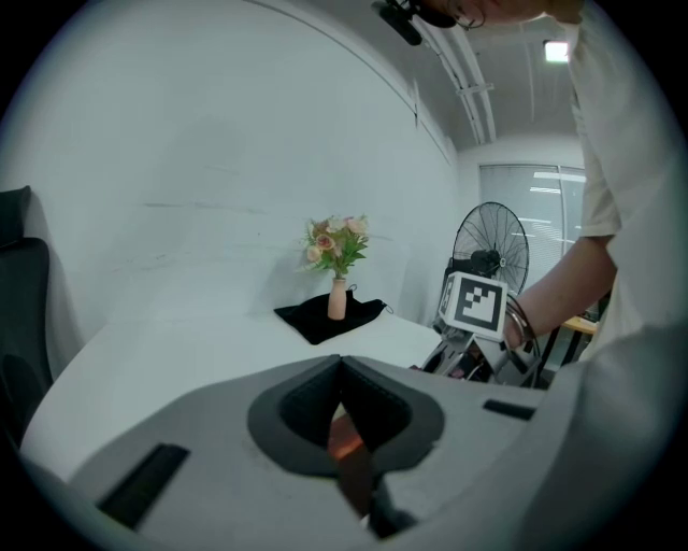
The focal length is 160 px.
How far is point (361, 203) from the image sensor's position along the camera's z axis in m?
0.683

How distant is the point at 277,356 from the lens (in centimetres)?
29.3

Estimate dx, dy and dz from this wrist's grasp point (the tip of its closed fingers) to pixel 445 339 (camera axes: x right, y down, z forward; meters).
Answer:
(0.138, 0.038, 0.091)

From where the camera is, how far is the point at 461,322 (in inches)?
5.80

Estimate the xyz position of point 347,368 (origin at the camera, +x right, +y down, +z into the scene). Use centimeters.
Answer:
(0.2, 5.8, 9.2)

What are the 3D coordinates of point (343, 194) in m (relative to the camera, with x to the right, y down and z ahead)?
(-0.001, -0.327, 0.609)

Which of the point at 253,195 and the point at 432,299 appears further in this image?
the point at 432,299

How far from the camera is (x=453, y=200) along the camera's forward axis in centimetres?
161.4

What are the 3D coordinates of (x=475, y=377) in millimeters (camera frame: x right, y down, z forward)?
(155, 120, 140)

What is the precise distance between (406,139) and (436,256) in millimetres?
1038

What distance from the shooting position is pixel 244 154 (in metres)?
0.357

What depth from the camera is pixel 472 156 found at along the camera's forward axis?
5.246ft

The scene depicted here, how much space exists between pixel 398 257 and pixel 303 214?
642 millimetres

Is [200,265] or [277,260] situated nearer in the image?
[200,265]

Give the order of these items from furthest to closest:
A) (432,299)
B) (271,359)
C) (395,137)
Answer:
(432,299)
(395,137)
(271,359)

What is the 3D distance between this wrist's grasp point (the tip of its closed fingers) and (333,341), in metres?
0.289

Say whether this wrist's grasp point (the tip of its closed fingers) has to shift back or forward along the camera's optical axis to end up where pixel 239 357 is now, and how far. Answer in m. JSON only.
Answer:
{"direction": "forward", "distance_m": 0.155}

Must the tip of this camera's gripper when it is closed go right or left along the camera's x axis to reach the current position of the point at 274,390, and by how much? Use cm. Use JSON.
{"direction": "left", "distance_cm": 3.8}

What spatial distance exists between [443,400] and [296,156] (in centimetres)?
63.7

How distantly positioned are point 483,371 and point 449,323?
3.23 inches

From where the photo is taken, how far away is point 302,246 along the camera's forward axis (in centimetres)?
54.0

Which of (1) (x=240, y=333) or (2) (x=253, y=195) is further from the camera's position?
(2) (x=253, y=195)

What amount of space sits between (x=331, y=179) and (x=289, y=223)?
24.5 cm

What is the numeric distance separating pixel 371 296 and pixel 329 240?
534 mm

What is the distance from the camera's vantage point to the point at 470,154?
5.284 feet

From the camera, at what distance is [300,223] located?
0.518m

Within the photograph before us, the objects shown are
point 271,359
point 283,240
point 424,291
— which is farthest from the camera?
point 424,291
